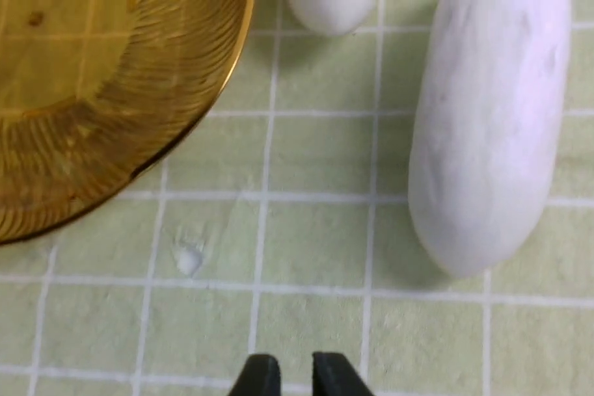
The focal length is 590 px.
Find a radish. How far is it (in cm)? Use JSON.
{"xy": [488, 112], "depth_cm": 21.8}
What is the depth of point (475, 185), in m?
0.217
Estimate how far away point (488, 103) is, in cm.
21.8
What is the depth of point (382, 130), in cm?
27.2
